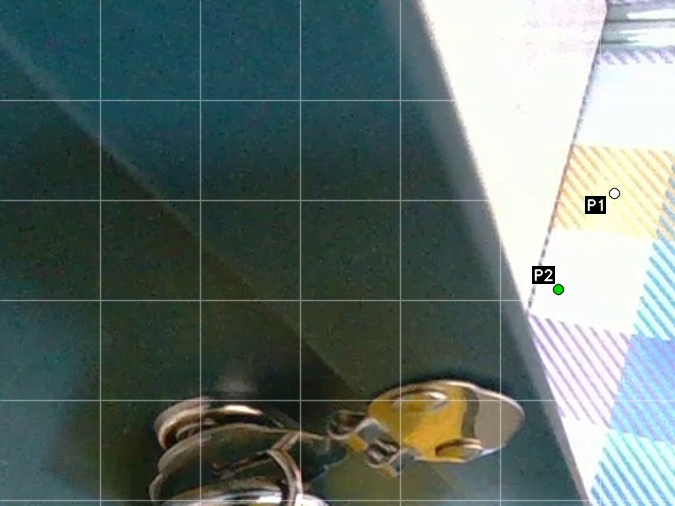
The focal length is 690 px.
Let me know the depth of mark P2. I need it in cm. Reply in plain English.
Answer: That's 68.1 centimetres.
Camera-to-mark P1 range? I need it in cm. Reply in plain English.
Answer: Depth: 69.2 centimetres.
